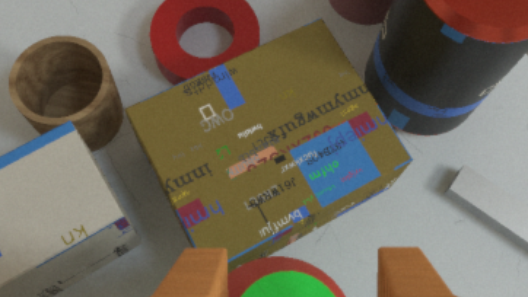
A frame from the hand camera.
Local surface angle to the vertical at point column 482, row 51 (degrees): 0
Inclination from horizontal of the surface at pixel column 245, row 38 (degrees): 0
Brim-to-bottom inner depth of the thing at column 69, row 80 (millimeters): 46
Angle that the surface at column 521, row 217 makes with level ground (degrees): 0
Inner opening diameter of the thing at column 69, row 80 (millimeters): 40
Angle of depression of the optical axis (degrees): 72
